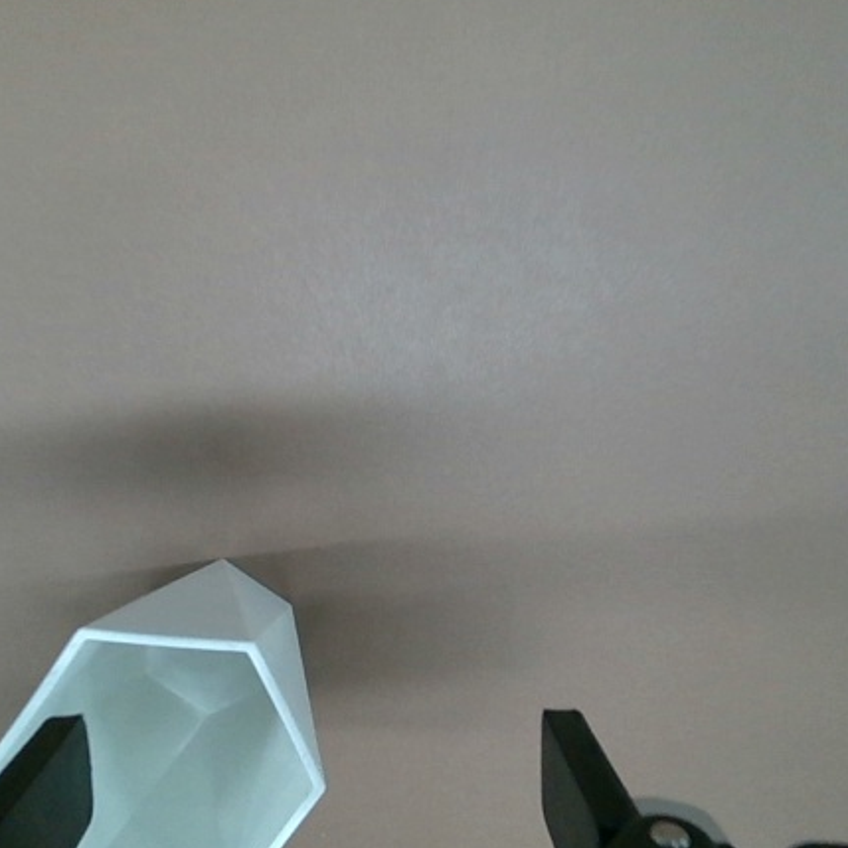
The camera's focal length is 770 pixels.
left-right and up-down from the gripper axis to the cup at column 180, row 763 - Left 0.049 m, then down 0.052 m
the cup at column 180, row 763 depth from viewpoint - 0.247 m
